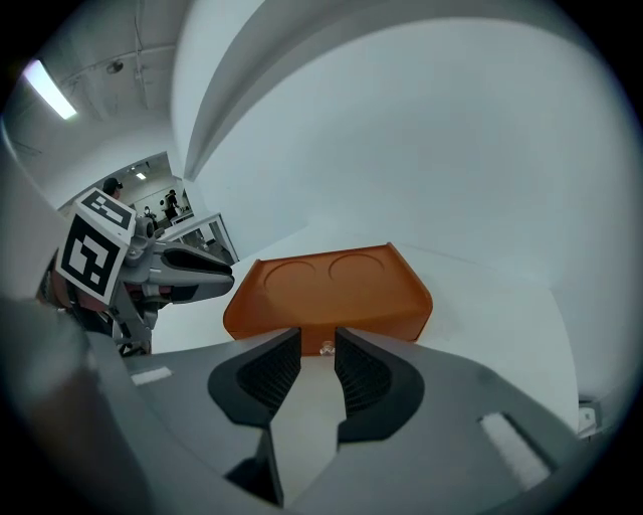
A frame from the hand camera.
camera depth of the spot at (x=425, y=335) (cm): 18
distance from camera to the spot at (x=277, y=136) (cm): 49
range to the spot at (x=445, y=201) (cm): 27
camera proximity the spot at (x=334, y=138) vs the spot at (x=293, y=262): spot at (x=293, y=262)
